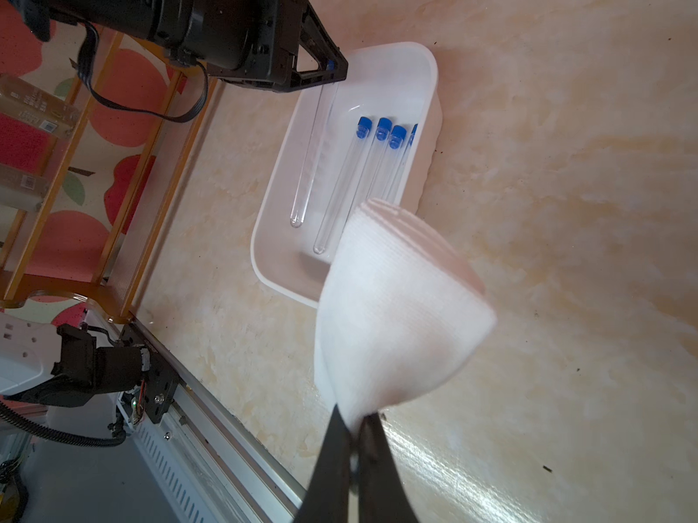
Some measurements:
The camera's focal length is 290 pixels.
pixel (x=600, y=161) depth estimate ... 8.8 inches.
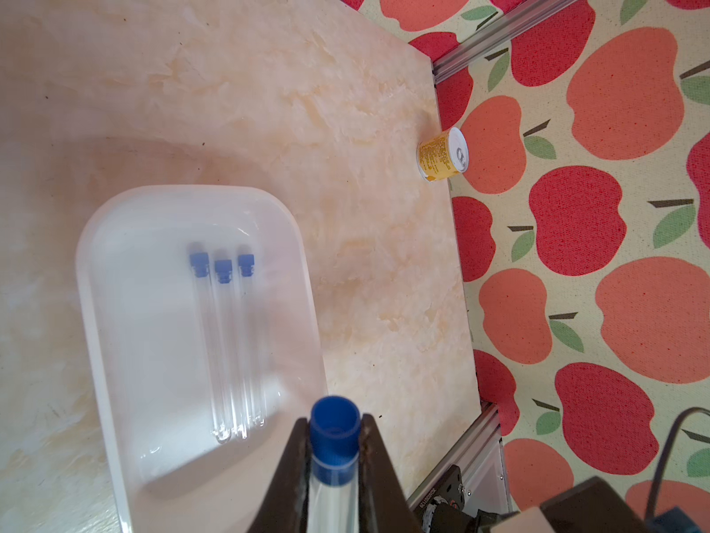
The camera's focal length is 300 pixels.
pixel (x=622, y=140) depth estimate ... 21.0 inches.
